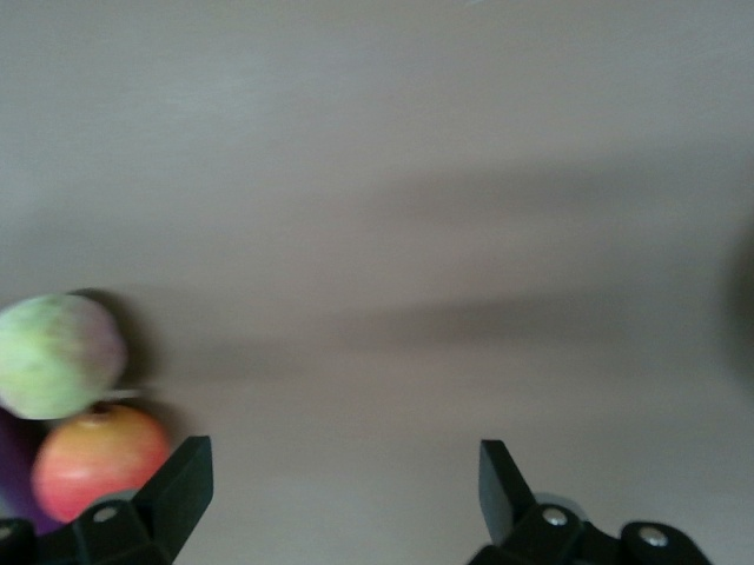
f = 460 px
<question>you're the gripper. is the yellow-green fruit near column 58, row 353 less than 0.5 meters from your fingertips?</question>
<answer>yep</answer>
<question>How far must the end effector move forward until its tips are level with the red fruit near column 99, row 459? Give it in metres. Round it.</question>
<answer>approximately 0.13 meters</answer>
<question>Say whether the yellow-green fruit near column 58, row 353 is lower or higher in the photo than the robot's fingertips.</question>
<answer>higher</answer>
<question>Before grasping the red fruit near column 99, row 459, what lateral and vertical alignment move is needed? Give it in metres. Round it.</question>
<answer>left by 0.17 meters; down by 0.07 meters</answer>
